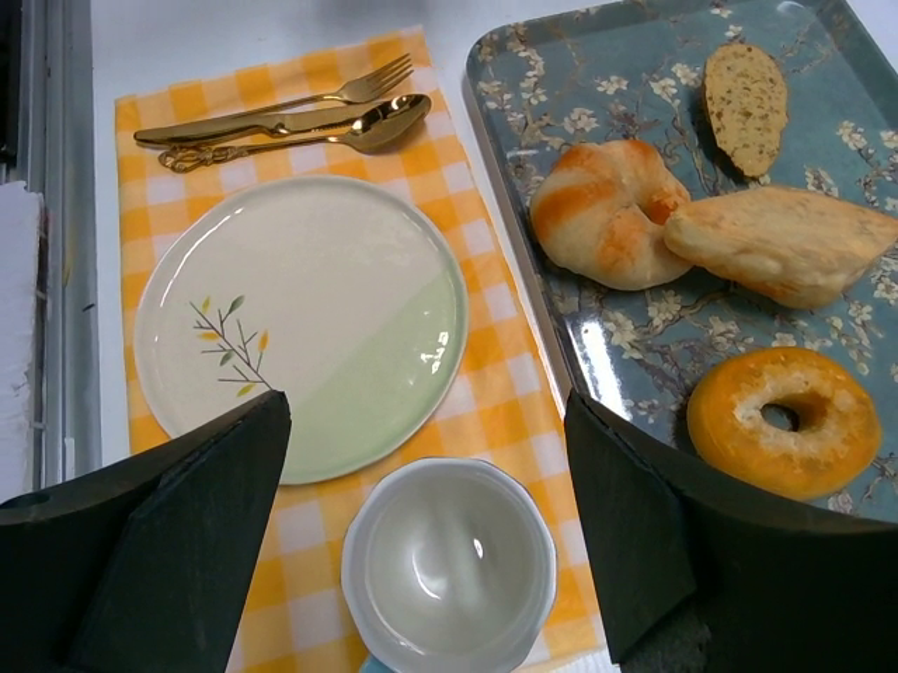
How wide is the seeded bread slice seen at (747,94), so I know how far to open the claw, in cm? -> ~5.7 centimetres
What's the length of the vector from the white plate seen at (313,288) to the seeded bread slice seen at (747,94), in cm? -> ~33.1 centimetres
